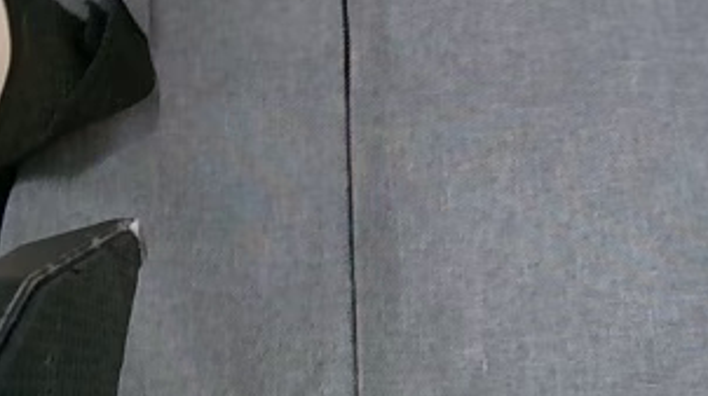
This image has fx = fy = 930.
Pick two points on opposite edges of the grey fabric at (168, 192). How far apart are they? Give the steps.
True size ≈ 8.6 cm
Opposite edges: (11, 199), (346, 185)
Size in the image = √((346 - 11)² + (199 - 185)²) = 335 px
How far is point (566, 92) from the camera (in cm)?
22.3
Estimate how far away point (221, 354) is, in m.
0.201
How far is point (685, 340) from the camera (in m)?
0.190
